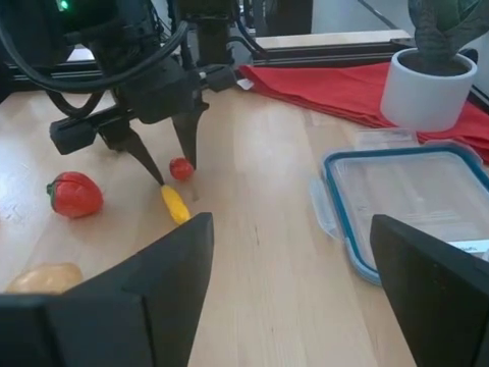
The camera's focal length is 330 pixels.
Q1. sideways offset the blue-rimmed lid located at (424, 185) vs gripper
(in meters)
A1. right 0.163 metres

Q2. Let me know the depth of the blue-rimmed lid located at (424, 185). (in meters)
A2. 0.347 metres

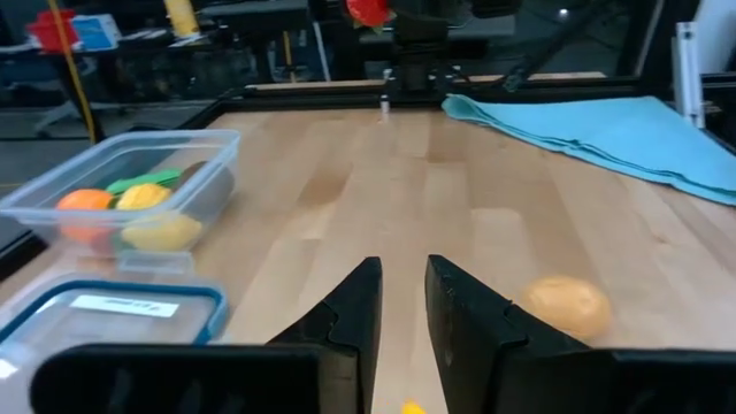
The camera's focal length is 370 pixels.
Q3. sideways offset the lid located at (139, 305) vs gripper
(in meters)
A3. left 0.198 metres

Q4. Let me know the depth of the lid located at (139, 305). (in meters)
A4. 0.299 metres

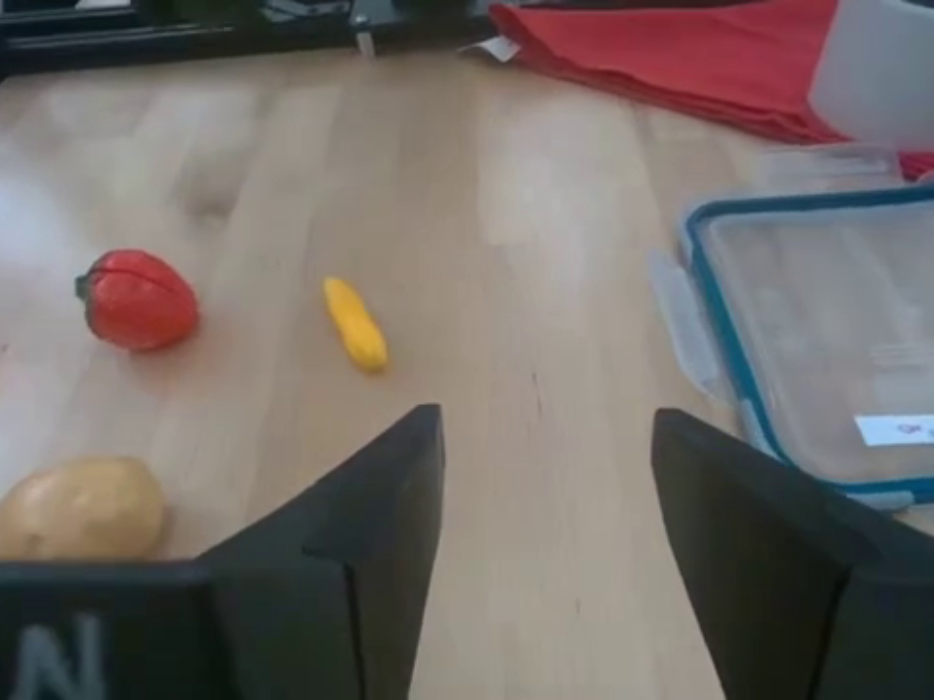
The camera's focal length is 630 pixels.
Q5. sideways offset the blue-rimmed lid located at (909, 312) vs gripper
(in meters)
A5. right 0.174 metres

Q6. Let me know the depth of the blue-rimmed lid located at (909, 312). (in meters)
A6. 0.274 metres

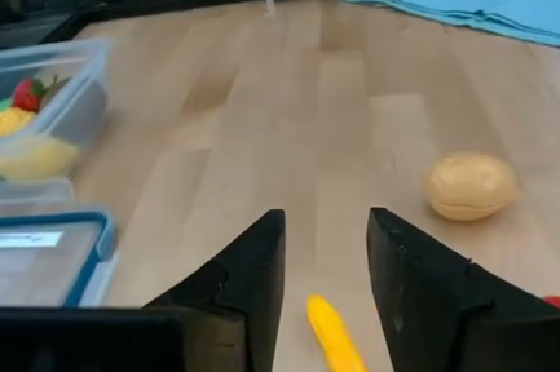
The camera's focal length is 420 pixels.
Q7. sideways offset the red strawberry located at (30, 91) vs gripper
(in meters)
A7. left 0.261 metres

Q8. Let me know the depth of the lid located at (18, 261). (in meters)
A8. 0.293 metres

